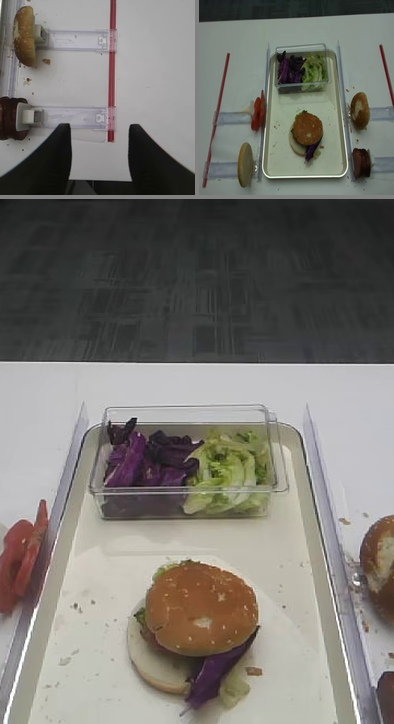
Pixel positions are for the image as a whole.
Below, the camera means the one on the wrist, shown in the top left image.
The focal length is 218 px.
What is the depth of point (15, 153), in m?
0.345
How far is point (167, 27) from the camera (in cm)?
37.8
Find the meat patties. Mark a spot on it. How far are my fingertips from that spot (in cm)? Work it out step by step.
Where the fingertips would meet: at (99, 141), depth ≈ 11.9 cm
Meat patties: at (7, 119), depth ≈ 29.9 cm
Ahead = object depth − fingertip depth = 29.9 − 11.9 = 18.0 cm
Right of the fingertips ≈ -12.6 cm
Down from the fingertips ≈ 1.9 cm
Distance = √(ahead² + right² + down²) = √(18.0² + (-12.6)² + 1.9²) = 22.1 cm
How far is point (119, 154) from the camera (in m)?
0.345
